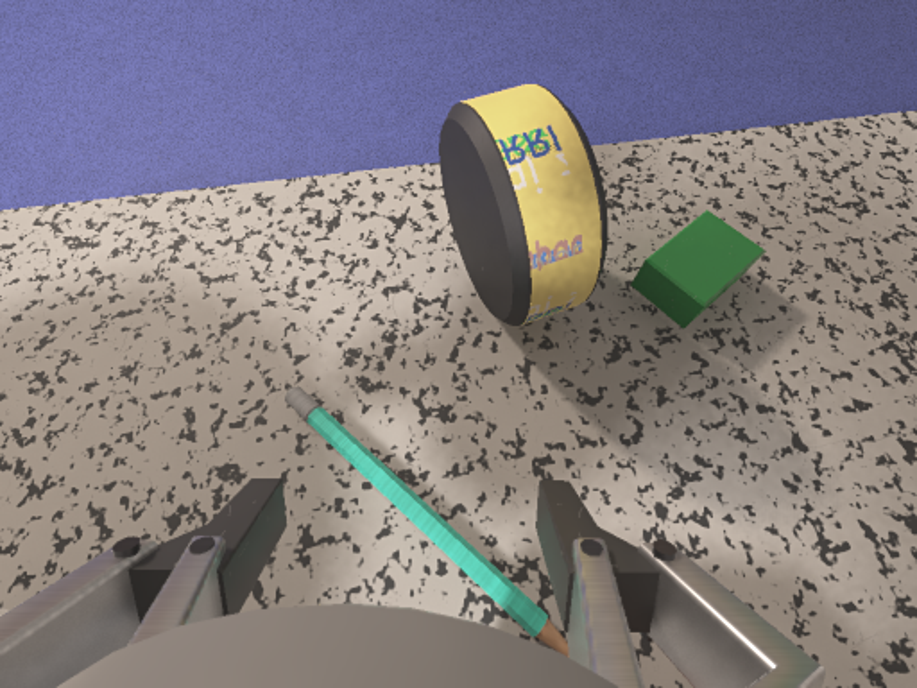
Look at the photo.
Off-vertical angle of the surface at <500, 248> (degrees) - 1°
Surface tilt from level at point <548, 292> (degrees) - 82°
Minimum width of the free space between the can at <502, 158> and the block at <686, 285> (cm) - 3 cm
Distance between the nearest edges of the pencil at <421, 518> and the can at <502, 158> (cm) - 7 cm
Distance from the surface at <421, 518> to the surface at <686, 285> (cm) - 14 cm
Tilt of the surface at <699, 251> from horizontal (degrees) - 0°
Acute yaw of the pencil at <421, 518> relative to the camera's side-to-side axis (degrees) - 40°
